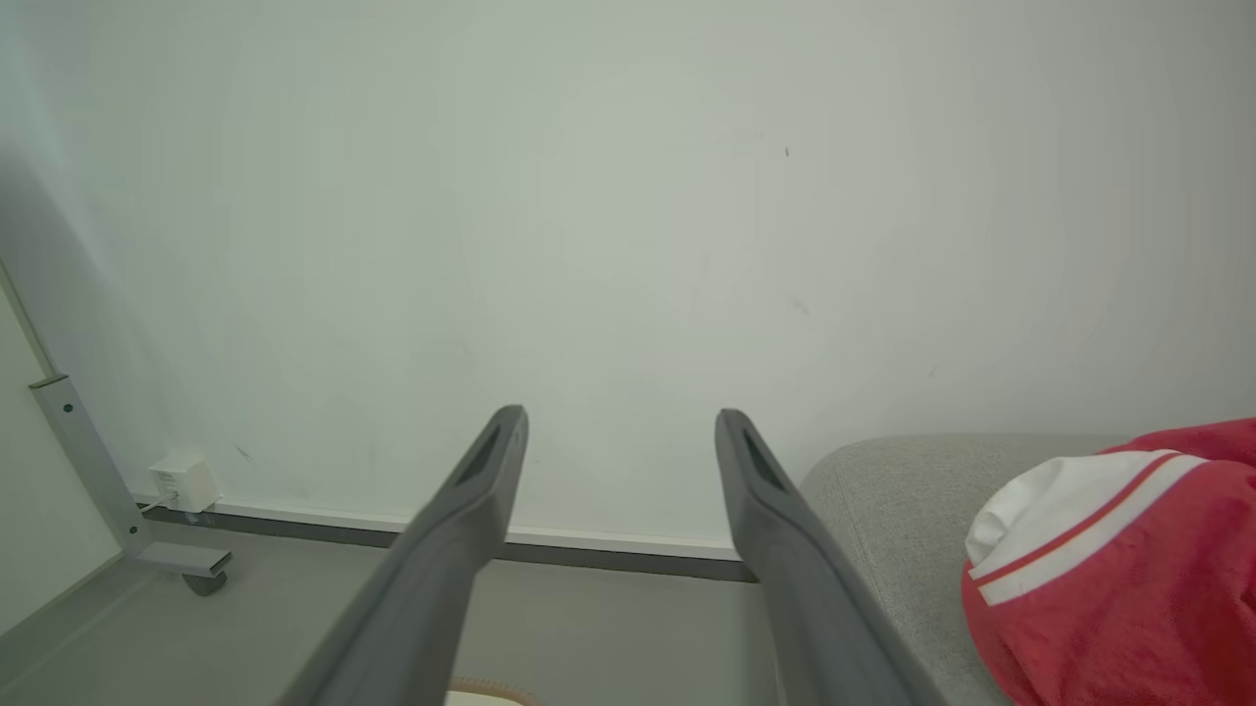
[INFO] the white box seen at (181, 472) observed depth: 81.0cm
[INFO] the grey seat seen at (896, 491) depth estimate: 38.2cm
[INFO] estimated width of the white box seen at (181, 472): 9.9cm
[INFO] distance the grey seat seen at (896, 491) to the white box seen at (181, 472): 108.7cm
